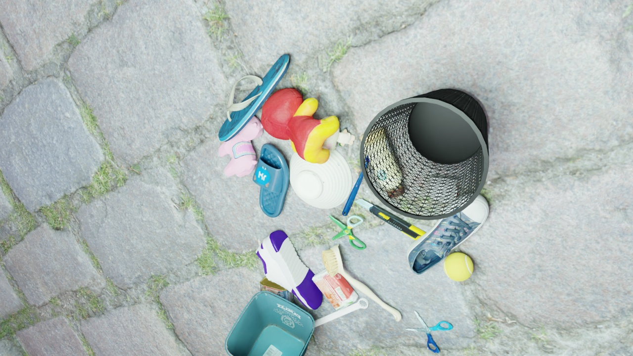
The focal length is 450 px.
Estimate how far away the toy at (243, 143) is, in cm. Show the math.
Edges: (252, 117), (252, 171)
Actual span across the line of sight ≈ 14.2 cm
Apparent span = 171 - 117 = 54 px
Distance = focal length × actual span / apparent span = 450 × 14.2 / 54 = 118.3 cm
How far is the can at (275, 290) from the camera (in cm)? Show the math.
Edges: (259, 282), (292, 294)
Actual span across the line of sight ≈ 10.1 cm
Apparent span = √((292 - 259)² + (294 - 282)²) = 35 px
Distance = focal length × actual span / apparent span = 450 × 10.1 / 35 = 129.9 cm
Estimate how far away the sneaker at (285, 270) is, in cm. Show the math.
Edges: (264, 238), (314, 309)
Actual span across the line of sight ≈ 24.3 cm
Apparent span = √((314 - 264)² + (309 - 238)²) = 87 px
Distance = focal length × actual span / apparent span = 450 × 24.3 / 87 = 125.7 cm
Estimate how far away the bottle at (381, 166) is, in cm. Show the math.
Edges: (369, 132), (396, 197)
Actual span across the line of sight ≈ 15.9 cm
Apparent span = √((396 - 369)² + (197 - 132)²) = 70 px
Distance = focal length × actual span / apparent span = 450 × 15.9 / 70 = 102.2 cm
